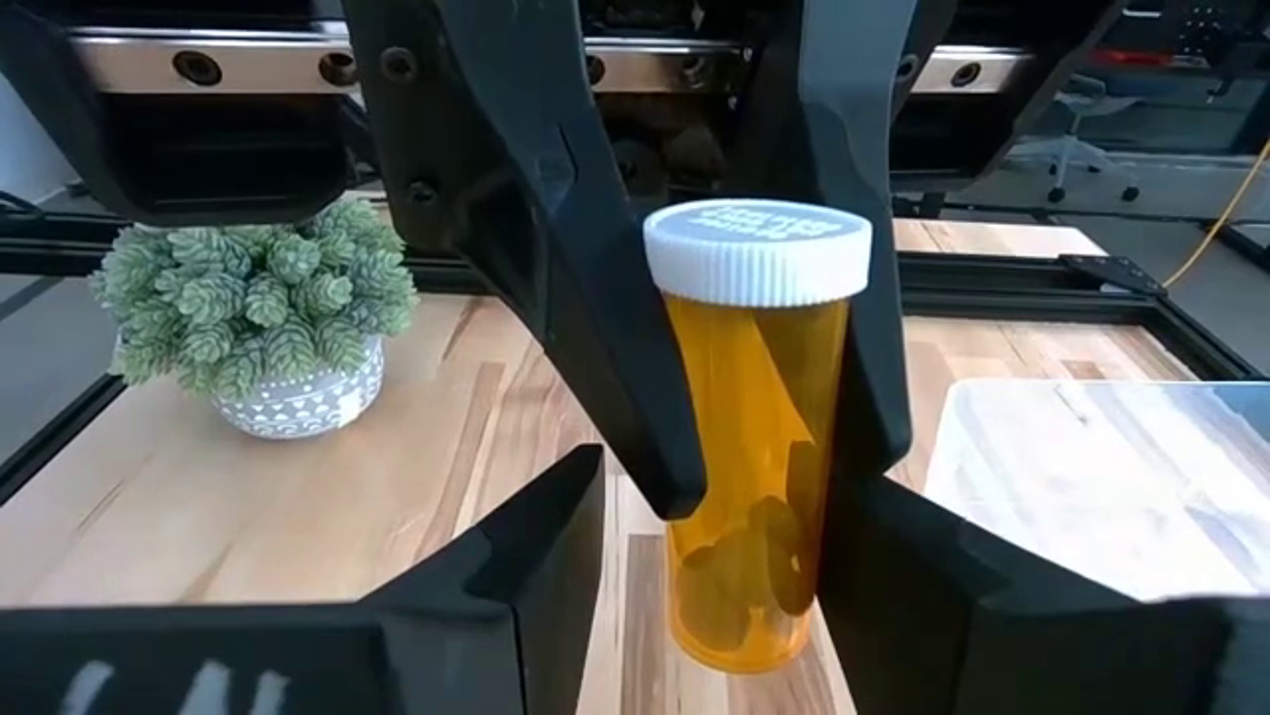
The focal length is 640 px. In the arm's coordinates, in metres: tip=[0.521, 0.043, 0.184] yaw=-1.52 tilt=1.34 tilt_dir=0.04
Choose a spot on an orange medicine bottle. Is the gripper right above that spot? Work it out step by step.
Orange medicine bottle: at (757, 261)
Spot straight below the gripper: (714, 466)
Offset right in the image ≈ -0.002 m
Offset up in the image ≈ -0.018 m, ignoring height (the point only appears above the landing spot because of the viewpoint)
Image right, in the arm's axes = (cos(yaw), sin(yaw)) = (cos(-1.52), sin(-1.52)) = (0.051, -0.999)
Image up, in the arm's axes = (-sin(yaw), cos(yaw)) = (0.999, 0.051)
Move = offset right * image right + offset up * image up = -0.002 * (0.051, -0.999) + (-0.018) * (0.999, 0.051) = (-0.018, 0.001) m
Goal = tip + move = (0.521, 0.043) + (-0.018, 0.001) = (0.503, 0.044) m
Length of the move = sqrt((-0.018)^2 + 0.001^2) = 0.018 m
Lined up (within 0.02 m)? 0.018 < 0.02, so yes
